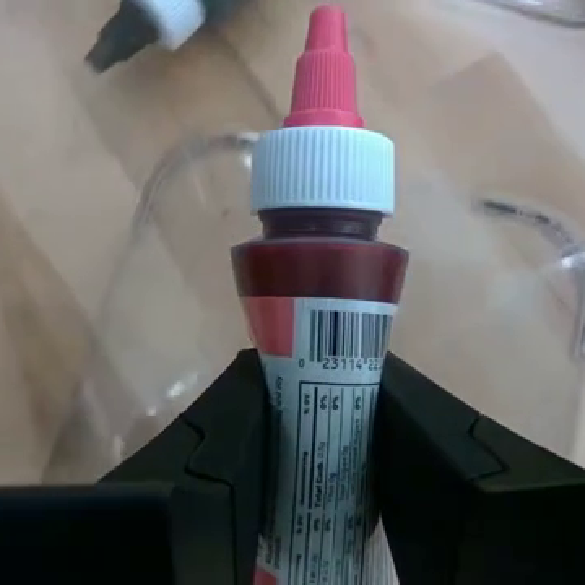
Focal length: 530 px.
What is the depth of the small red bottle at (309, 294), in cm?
9.1
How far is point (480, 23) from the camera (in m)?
0.183
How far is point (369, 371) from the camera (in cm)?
8.5
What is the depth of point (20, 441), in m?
0.159
